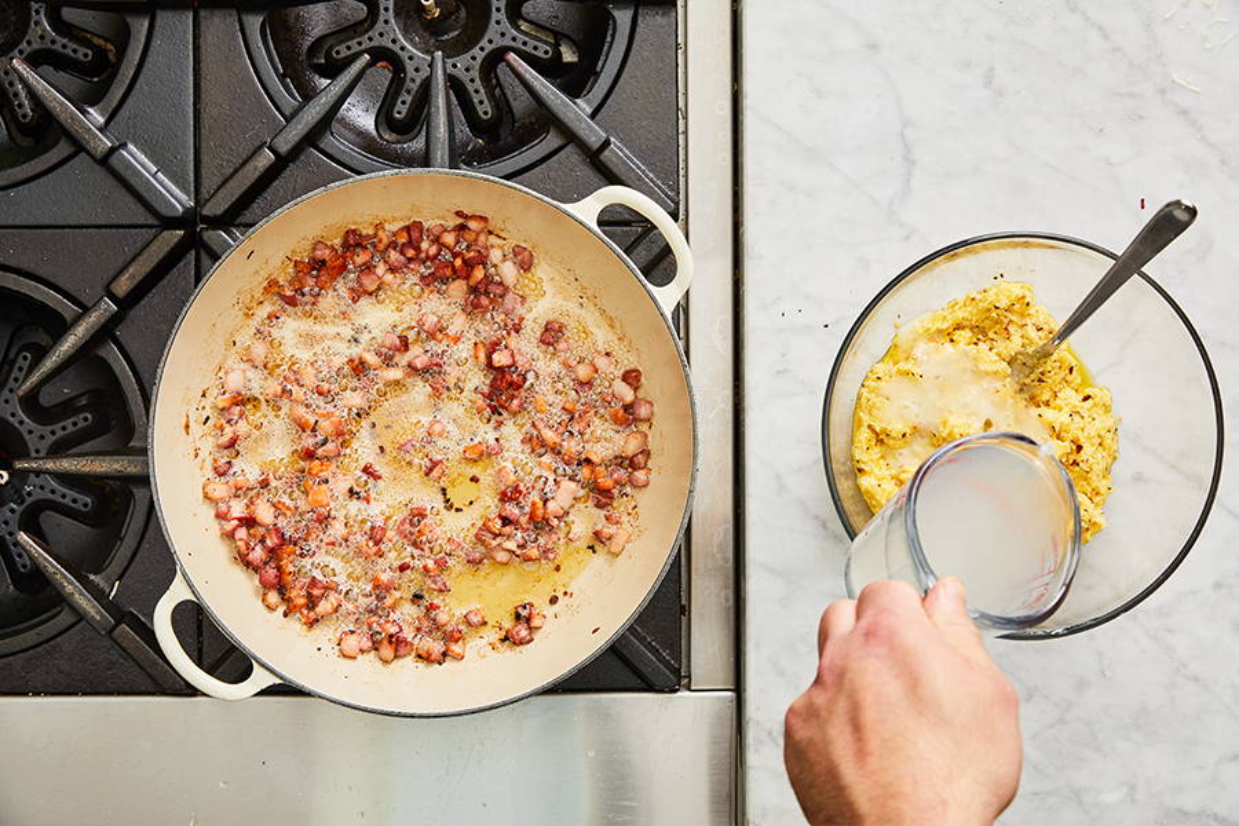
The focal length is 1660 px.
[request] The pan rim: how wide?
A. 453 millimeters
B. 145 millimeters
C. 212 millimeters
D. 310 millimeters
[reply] D.
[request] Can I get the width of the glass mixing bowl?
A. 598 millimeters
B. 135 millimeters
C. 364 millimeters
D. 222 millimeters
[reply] D.
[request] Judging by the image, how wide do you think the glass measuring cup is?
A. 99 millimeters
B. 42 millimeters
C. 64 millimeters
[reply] A.
